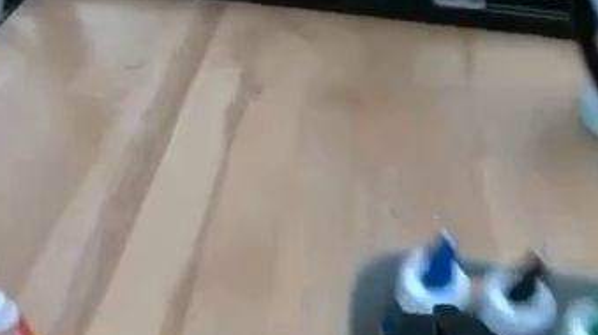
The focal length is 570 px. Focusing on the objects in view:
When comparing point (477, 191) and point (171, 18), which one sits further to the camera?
point (171, 18)

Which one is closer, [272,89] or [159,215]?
[159,215]

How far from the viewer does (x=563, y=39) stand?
1.921ft

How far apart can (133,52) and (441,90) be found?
0.273 m

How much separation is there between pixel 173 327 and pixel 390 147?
0.708 feet

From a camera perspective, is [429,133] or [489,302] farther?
[429,133]

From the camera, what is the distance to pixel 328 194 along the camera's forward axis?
404mm

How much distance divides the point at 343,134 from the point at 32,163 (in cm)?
22.1

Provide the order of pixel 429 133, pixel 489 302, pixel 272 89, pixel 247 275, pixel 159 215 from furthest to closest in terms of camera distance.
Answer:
pixel 272 89 > pixel 429 133 > pixel 159 215 > pixel 247 275 > pixel 489 302

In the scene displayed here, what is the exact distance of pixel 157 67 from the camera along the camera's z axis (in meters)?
0.518

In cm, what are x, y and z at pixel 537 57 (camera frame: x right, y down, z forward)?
(23.7, -11.0, 55.7)

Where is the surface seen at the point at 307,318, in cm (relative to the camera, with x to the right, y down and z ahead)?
(0.6, 8.7, 32.7)

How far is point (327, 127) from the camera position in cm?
46.2

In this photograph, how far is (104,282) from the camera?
34.5 centimetres

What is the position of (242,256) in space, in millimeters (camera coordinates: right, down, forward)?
(-34, 56, 361)

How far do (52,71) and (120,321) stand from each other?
0.263 meters

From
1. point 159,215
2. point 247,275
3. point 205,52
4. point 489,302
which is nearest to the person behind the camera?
point 489,302

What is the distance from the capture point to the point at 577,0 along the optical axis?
0.437 meters

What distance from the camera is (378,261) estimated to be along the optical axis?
10.14 inches

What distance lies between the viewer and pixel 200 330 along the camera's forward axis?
0.321 meters

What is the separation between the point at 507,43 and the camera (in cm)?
57.6

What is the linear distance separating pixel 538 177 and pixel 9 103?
1.340 feet

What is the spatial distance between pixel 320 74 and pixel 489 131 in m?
0.156
